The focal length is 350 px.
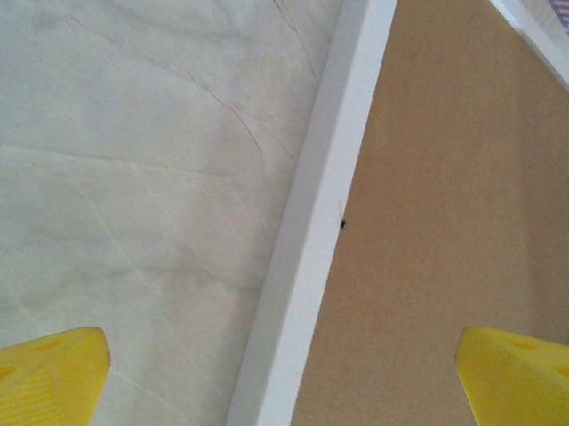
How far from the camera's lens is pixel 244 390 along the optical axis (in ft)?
0.53

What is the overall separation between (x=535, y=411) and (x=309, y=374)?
0.446ft

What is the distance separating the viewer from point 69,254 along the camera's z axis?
13.2 cm

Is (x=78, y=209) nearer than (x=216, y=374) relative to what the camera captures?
Yes

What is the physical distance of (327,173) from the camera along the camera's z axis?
6.71 inches

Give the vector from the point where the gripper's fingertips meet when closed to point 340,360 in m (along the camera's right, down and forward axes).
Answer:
(0.035, 0.049, 0.108)

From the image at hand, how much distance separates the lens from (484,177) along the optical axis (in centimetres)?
27.5

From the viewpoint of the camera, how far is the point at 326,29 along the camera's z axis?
194mm

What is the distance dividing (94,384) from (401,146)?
0.676 ft

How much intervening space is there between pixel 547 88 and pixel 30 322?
0.43 m

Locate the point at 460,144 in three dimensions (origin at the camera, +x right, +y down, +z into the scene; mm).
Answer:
(136, -53, 260)

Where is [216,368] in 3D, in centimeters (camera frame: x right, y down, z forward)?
(-2.9, 7.2, 16.2)

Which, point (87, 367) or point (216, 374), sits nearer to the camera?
point (87, 367)

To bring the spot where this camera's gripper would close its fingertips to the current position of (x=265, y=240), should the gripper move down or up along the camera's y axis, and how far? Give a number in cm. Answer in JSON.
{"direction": "up", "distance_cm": 2.2}

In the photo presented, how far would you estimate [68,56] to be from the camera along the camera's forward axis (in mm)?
131

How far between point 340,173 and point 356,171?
0.117 feet

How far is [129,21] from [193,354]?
5.72 inches

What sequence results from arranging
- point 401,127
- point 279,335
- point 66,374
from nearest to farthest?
point 66,374, point 279,335, point 401,127

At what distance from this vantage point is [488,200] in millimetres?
279

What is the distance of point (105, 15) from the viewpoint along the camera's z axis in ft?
0.45

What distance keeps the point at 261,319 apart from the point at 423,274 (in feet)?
0.42

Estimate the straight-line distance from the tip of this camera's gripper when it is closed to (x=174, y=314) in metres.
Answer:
0.08

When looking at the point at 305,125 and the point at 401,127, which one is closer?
the point at 305,125

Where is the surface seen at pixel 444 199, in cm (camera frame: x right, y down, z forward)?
(11.9, -1.1, 24.9)

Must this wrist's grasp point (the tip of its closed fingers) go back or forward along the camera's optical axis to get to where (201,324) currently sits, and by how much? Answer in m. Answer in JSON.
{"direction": "forward", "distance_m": 0.066}

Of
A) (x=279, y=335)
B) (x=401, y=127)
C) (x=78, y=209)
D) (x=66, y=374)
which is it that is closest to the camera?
(x=66, y=374)

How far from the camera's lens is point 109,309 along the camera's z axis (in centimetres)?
13.9
